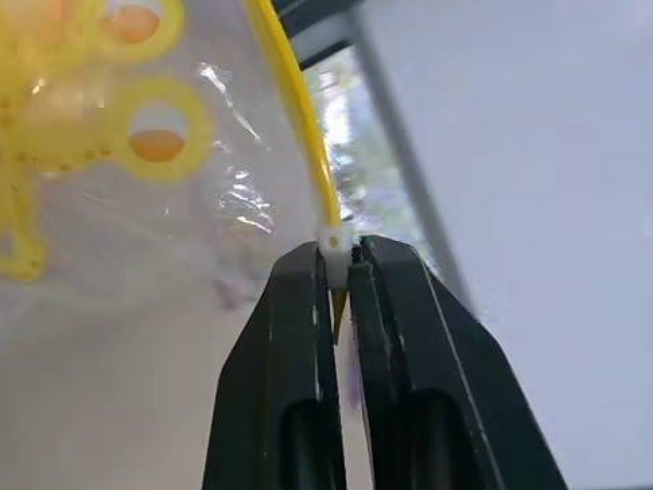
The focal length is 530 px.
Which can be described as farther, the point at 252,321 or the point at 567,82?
the point at 567,82

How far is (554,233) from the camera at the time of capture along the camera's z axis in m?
0.708

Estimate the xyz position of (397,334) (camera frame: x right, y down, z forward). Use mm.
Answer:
(9, 11, 70)

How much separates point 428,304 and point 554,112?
0.695 m

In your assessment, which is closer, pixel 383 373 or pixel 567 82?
pixel 383 373

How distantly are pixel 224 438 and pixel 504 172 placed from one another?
717mm

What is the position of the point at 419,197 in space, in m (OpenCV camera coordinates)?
(0.135, -0.071, 0.784)

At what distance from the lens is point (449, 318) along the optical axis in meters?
0.073

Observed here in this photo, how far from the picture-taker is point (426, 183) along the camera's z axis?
30.59 inches

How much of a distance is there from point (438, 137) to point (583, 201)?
8.02 inches

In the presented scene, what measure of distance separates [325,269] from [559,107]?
68.8 cm

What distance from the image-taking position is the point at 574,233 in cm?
69.7

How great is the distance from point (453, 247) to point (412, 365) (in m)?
0.727

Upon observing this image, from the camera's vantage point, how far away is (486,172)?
2.410 ft

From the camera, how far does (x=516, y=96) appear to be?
0.702 meters

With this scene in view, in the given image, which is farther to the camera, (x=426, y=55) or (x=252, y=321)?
(x=426, y=55)

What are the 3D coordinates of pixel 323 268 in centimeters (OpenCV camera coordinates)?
(-0.1, 0.4, 8.9)

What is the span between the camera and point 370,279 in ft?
0.276

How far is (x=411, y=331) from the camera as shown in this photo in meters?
0.070

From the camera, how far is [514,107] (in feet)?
2.313
